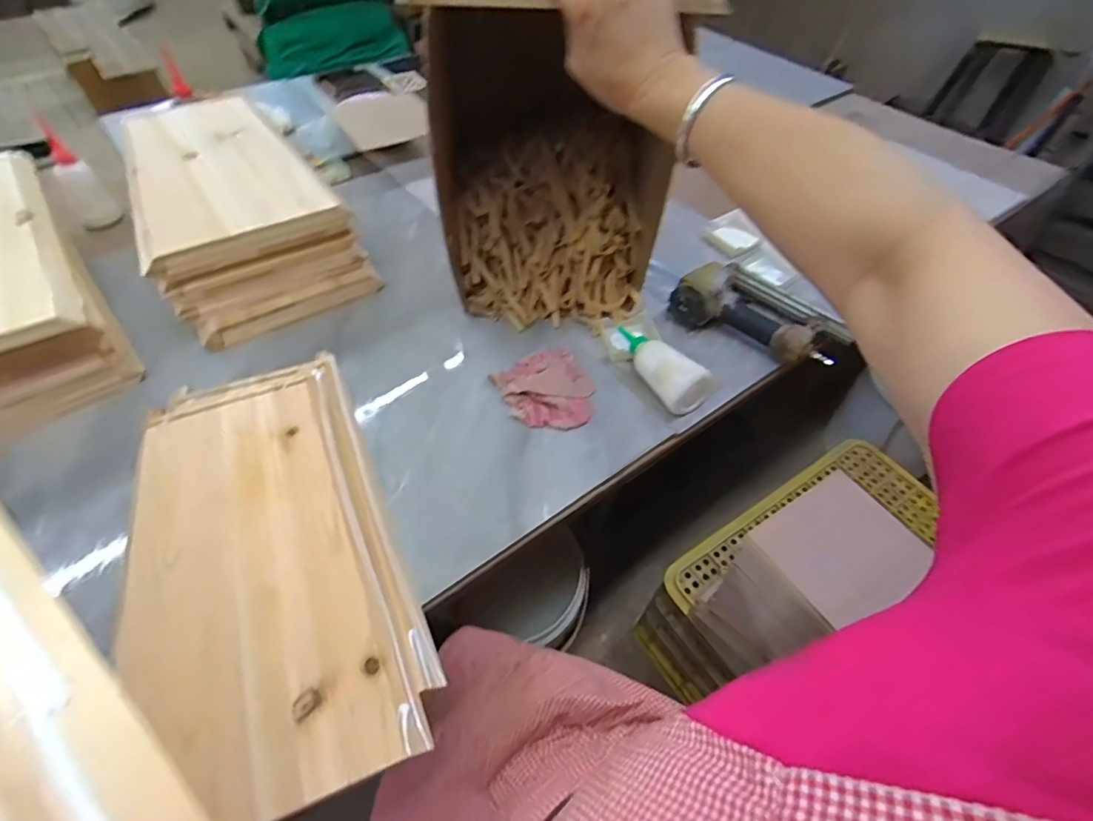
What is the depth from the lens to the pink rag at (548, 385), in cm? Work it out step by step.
Edges: (492, 384), (593, 385)
True size across the line of sight: about 13.1 cm
Size in the image = sqrt((593 - 492)^2 + (385 - 384)^2) = 101 px
Focal length: about 530 px
Distance from the camera = focal length * true size / size in the image = 530 * 13.1 / 101 = 68.7 cm
